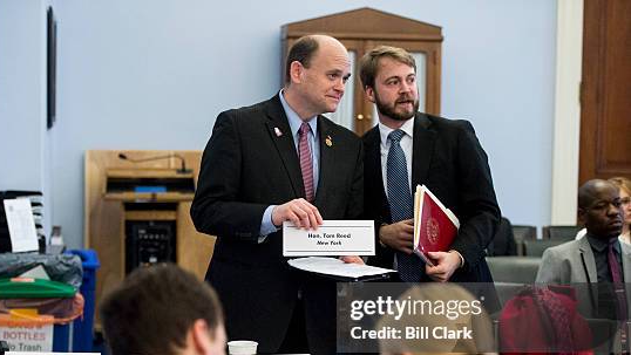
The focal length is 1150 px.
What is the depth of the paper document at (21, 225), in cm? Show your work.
Endpoints: (17, 197), (26, 252)
Physical size: about 31.6 cm
Apparent size = sqrt((26 - 17)^2 + (252 - 197)^2) = 56 px
Distance = focal length * physical size / apparent size = 1150 * 31.6 / 56 = 648.9 cm
